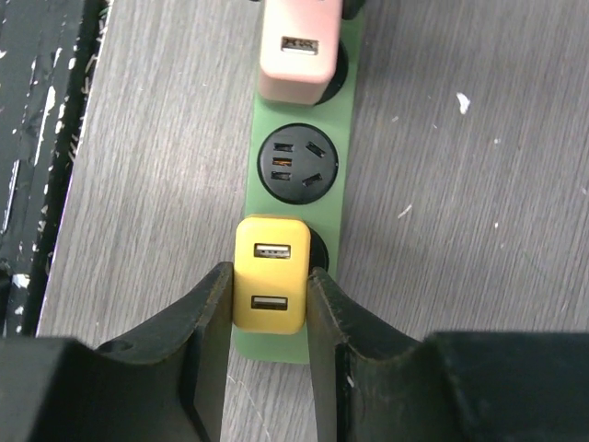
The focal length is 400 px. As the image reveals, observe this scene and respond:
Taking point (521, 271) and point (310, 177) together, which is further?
point (521, 271)

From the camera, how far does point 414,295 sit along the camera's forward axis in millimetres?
217

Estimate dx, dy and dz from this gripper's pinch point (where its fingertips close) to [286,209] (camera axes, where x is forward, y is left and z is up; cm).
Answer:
(3.2, -0.6, 2.5)

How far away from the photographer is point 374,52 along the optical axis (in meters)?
0.209

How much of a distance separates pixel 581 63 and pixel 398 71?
9.7 cm

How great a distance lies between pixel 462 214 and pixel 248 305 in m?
0.138

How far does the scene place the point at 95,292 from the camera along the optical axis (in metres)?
0.206

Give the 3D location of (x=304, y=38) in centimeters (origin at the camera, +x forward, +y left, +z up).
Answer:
(13.1, -0.3, 6.0)

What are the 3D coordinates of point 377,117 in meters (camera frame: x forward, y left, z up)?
(0.211, -0.043, 0.054)

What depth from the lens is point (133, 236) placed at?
20.6 cm

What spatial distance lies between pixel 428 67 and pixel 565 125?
8.0 cm

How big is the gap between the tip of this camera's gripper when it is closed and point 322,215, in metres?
0.046

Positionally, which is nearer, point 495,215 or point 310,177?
point 310,177

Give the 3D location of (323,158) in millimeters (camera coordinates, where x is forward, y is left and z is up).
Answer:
(178, -13, 28)

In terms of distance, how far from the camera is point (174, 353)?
0.067 meters

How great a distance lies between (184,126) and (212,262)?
7.3 centimetres

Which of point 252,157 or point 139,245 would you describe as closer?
point 252,157

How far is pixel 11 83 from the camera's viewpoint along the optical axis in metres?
0.197

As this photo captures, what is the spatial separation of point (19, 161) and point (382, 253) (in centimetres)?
19.7

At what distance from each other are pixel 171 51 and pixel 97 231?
0.333 feet

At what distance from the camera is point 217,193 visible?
20.8cm

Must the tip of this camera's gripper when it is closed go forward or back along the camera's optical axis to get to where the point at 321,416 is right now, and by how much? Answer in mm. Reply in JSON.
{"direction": "back", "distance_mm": 48}

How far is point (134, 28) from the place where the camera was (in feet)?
0.658

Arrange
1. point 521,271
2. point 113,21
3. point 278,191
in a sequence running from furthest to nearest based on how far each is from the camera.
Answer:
point 521,271
point 113,21
point 278,191

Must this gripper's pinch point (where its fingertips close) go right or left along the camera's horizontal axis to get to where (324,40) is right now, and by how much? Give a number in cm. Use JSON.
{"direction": "right", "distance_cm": 2.0}

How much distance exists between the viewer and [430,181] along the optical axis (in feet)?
0.703

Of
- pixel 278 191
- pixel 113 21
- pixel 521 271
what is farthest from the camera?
pixel 521 271
